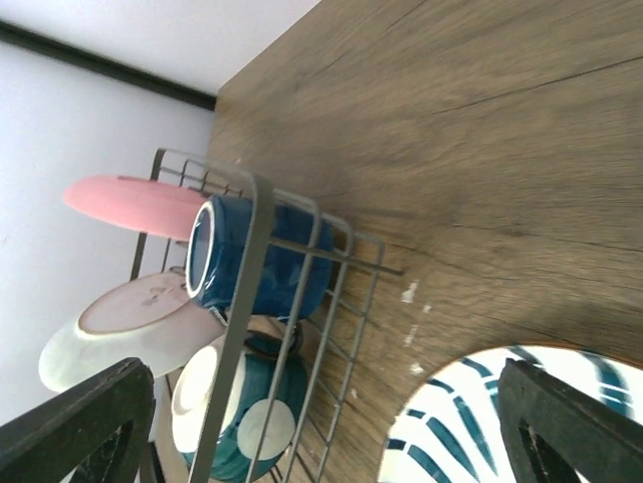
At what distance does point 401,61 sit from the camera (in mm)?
292

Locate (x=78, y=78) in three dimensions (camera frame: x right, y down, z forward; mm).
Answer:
(-437, -294, 704)

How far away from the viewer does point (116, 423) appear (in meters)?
0.079

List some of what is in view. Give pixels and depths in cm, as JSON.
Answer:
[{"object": "pale plate underside", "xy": [132, 326], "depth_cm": 36.5}, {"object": "bowl", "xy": [242, 403], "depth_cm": 26.4}, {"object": "mug", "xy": [283, 276], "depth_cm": 27.0}]

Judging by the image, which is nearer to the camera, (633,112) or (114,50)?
(633,112)

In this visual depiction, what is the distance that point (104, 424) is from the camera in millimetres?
76

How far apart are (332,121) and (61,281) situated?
629mm

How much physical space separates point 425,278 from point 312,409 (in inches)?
6.06

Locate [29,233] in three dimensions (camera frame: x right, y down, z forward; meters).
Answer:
(-0.513, -0.013, 0.687)

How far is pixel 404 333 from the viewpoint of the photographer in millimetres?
245

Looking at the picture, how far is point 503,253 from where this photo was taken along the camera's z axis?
0.196 m

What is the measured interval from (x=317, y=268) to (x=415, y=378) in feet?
0.323

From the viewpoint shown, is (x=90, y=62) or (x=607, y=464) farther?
(x=90, y=62)

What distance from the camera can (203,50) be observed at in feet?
2.013

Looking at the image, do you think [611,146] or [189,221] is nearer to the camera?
[611,146]

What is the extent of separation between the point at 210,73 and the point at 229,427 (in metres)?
0.629

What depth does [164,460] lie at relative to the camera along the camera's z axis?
2.243ft

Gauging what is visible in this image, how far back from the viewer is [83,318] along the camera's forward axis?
15.54 inches
